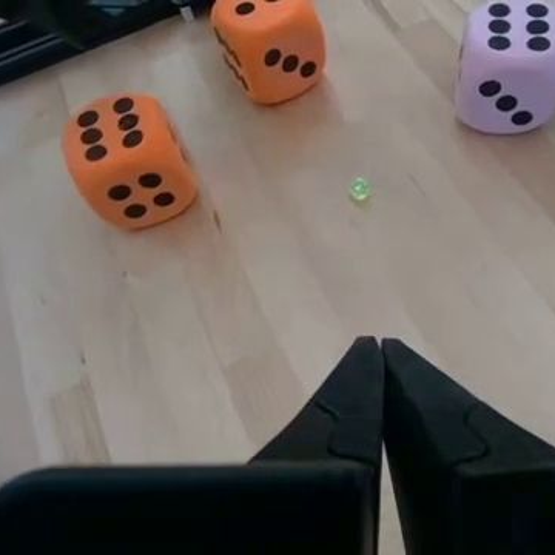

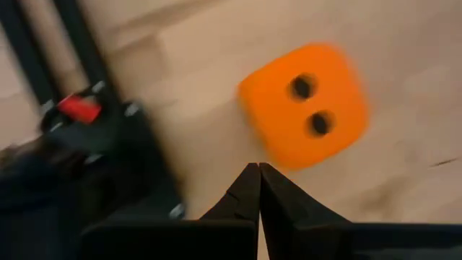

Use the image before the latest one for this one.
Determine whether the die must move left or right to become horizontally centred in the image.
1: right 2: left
1: right
